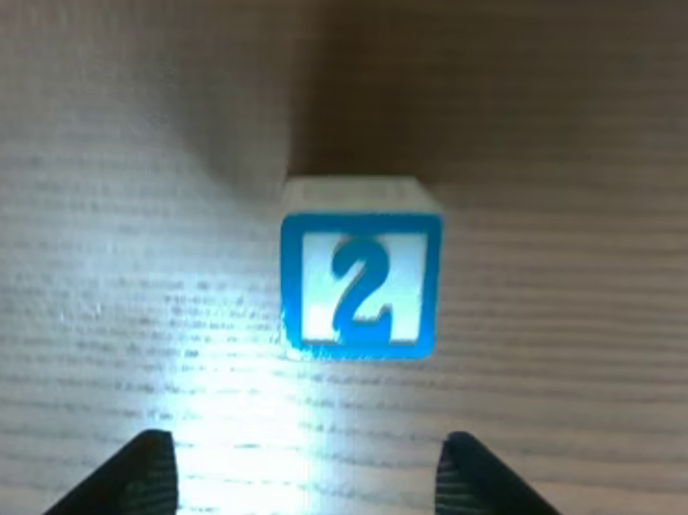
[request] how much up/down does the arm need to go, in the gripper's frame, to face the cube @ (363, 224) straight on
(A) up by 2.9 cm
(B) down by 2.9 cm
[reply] (A) up by 2.9 cm
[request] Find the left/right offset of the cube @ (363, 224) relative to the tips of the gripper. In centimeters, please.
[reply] right by 1.2 cm
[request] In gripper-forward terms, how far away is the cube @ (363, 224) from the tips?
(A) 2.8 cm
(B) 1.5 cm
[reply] (A) 2.8 cm
